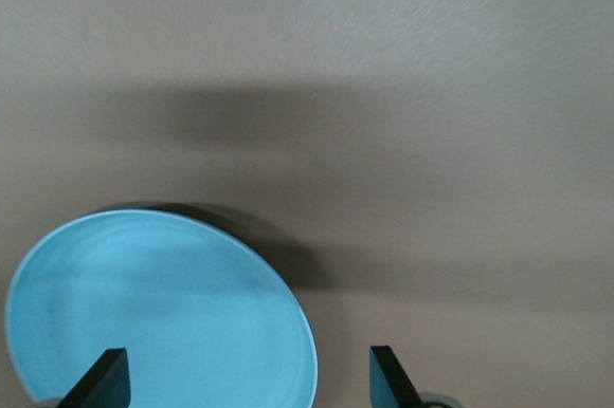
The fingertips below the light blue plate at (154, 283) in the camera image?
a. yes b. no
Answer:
a
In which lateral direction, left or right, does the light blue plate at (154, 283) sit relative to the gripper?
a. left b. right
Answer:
a
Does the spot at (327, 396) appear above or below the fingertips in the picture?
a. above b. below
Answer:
b
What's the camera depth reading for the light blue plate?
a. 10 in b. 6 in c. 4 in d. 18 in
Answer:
a
